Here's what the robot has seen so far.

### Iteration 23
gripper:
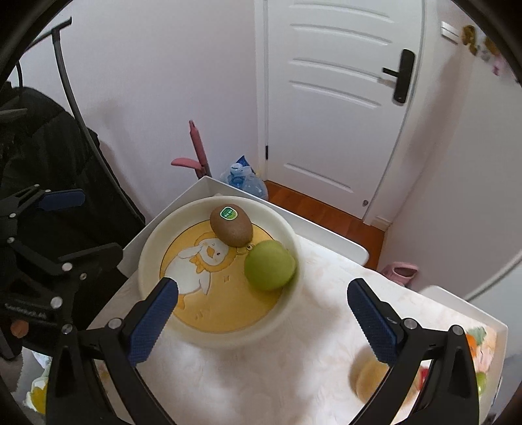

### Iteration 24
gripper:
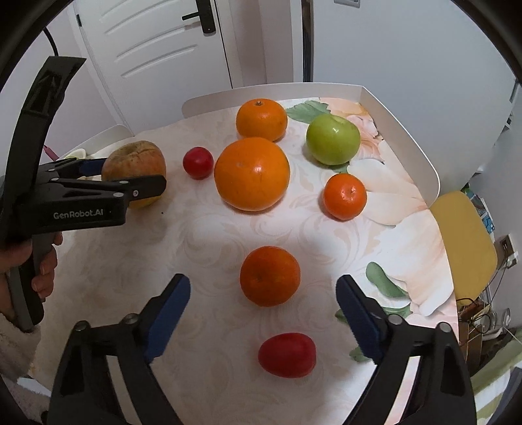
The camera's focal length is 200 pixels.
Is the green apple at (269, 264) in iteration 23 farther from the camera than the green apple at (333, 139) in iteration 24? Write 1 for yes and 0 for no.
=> 1
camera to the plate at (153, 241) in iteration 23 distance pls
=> about 23.7 centimeters
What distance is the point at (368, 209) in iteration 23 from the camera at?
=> about 116.6 centimeters
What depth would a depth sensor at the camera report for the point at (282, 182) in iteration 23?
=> about 144.6 centimeters
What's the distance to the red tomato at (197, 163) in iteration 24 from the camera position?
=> about 18.2 centimeters
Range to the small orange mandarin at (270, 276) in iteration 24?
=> about 11.3 centimeters
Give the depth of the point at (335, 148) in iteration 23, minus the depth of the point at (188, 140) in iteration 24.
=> 78.2 centimeters
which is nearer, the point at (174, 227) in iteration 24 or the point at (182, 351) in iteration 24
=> the point at (182, 351) in iteration 24
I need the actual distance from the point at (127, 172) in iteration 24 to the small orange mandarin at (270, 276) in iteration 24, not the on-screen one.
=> about 14.4 centimeters
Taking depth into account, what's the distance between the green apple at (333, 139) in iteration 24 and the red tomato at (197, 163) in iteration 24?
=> about 12.8 centimeters
